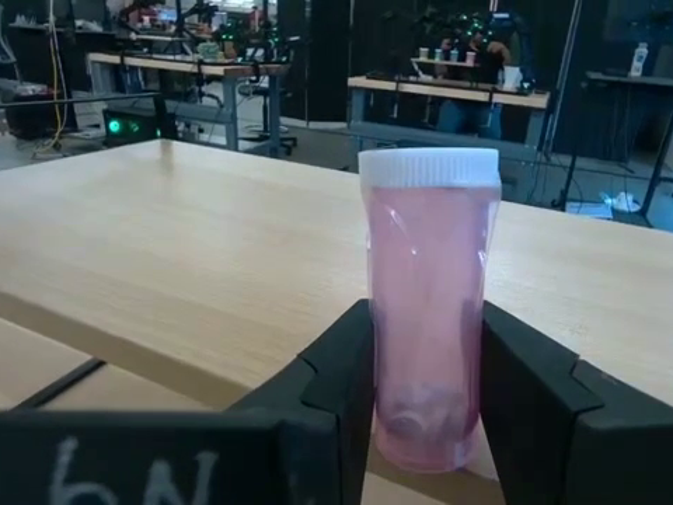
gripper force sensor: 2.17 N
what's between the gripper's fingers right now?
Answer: a pink bottle with a white cap
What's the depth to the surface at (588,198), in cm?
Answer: 303.9 cm
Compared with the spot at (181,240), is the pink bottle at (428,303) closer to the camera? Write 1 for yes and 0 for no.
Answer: 1
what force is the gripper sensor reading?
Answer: the gripper force sensor reads 2.17 N.
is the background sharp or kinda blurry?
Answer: a bit blurry
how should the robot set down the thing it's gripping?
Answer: lower it upright onto the table and open the fingers slowly once it's steady.
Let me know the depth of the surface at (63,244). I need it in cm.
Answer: 18.3 cm
